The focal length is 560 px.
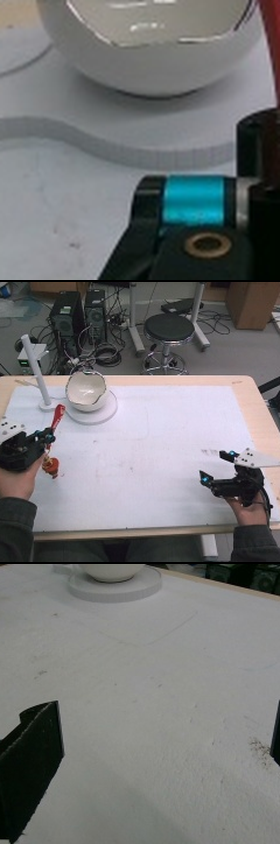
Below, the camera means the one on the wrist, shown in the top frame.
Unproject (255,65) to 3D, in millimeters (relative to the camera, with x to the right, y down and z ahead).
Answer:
(77, -49, 361)

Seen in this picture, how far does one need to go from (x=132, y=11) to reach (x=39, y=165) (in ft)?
0.383

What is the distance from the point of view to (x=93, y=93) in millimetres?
347

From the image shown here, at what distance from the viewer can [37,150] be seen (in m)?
0.331

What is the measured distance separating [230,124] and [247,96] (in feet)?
0.094

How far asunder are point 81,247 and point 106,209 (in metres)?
0.026

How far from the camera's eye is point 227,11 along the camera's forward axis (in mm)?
344

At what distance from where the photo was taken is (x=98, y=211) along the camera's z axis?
0.295 meters

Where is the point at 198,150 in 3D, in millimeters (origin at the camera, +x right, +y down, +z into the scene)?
(34, 6, 309)

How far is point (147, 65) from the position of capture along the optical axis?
292 millimetres

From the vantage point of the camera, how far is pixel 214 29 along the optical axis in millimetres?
345

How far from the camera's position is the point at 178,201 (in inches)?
3.37

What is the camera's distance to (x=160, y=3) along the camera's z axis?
0.368m

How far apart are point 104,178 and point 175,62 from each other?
0.245 ft

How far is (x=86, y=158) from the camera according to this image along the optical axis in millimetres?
325

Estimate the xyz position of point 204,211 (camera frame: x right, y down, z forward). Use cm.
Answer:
(1.0, 1.1, 8.4)
